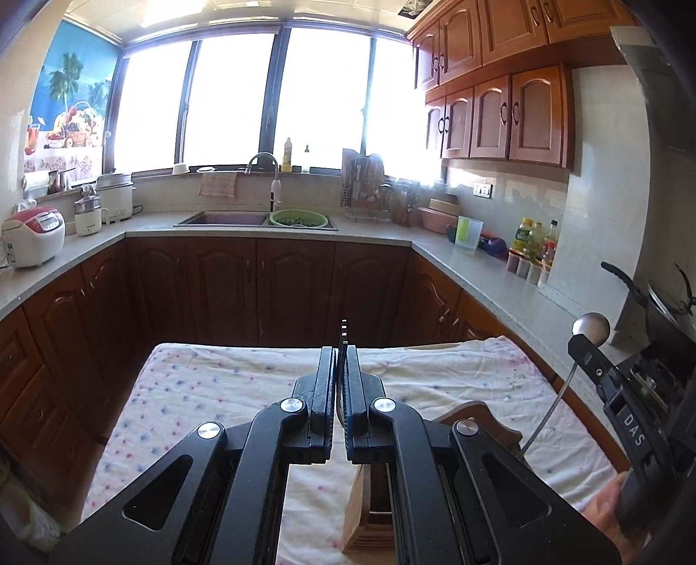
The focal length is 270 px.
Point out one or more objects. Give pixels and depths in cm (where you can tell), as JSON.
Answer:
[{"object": "spoon", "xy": [590, 327]}, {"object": "fork", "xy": [343, 331]}, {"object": "wooden utensil holder", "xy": [474, 417]}, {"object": "flowered tablecloth", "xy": [209, 391], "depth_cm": 36.1}]

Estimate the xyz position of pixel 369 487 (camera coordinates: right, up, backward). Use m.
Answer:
(0.023, -0.134, -0.141)

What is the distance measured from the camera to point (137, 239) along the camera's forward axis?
3.394 ft

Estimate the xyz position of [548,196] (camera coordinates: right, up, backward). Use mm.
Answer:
(989, 414, -901)

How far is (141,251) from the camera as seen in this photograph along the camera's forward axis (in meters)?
1.06

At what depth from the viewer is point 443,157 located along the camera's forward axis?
1367 mm

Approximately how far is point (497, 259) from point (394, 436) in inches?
51.36

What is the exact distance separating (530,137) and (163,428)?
131.2cm

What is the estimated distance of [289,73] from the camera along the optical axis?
1425 millimetres

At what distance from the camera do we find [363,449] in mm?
71

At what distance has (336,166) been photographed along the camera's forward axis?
1721 mm

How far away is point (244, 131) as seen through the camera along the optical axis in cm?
155.9

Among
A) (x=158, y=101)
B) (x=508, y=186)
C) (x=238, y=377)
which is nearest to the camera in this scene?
(x=238, y=377)

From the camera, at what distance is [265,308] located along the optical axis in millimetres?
1274

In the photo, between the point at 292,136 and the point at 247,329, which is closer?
the point at 247,329

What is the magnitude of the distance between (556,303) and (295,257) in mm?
1080

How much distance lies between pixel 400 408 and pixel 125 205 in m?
1.81

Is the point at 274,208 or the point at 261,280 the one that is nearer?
the point at 261,280
